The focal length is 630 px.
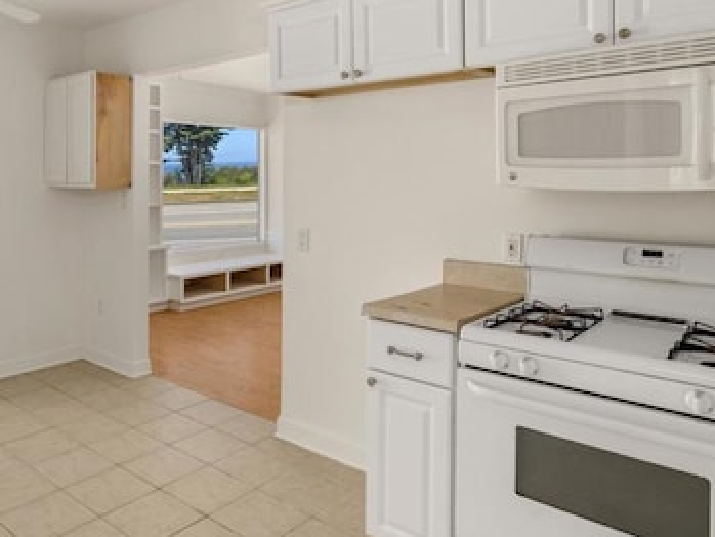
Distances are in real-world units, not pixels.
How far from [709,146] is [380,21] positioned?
1.26 metres

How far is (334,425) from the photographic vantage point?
341 cm

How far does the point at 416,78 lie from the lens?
2.67 meters

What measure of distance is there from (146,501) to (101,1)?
121 inches

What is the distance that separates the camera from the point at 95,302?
4689mm

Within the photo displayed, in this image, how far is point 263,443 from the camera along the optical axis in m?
3.49

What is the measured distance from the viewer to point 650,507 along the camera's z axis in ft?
6.08

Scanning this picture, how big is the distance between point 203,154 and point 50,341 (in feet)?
11.3

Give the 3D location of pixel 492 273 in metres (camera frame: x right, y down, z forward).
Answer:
(0.54, 0.02, 2.80)

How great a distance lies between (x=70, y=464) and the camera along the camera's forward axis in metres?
3.09

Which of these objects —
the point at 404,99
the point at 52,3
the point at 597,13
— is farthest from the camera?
the point at 52,3

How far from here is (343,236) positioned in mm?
3306

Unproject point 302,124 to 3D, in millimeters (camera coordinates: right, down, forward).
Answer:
(-309, -781, 3390)

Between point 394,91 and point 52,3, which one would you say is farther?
point 52,3

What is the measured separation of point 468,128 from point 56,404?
2.99 m

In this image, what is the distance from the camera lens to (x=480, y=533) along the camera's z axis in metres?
2.13

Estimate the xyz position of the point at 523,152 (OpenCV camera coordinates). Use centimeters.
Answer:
(56, -41, 233)

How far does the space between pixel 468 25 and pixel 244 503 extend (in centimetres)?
219

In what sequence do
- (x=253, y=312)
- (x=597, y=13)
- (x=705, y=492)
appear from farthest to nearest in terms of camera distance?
(x=253, y=312), (x=597, y=13), (x=705, y=492)

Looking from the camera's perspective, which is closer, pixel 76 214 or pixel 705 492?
pixel 705 492

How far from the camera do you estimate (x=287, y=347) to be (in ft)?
11.8

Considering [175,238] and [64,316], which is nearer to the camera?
[64,316]

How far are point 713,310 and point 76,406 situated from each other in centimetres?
338
